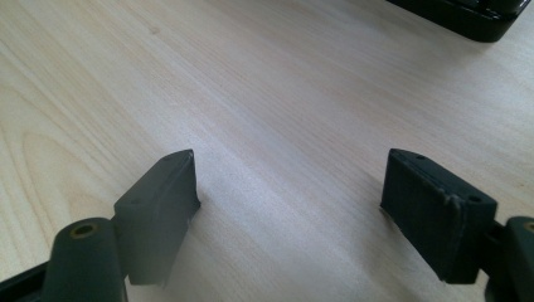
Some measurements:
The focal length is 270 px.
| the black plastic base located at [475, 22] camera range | 0.143 m |
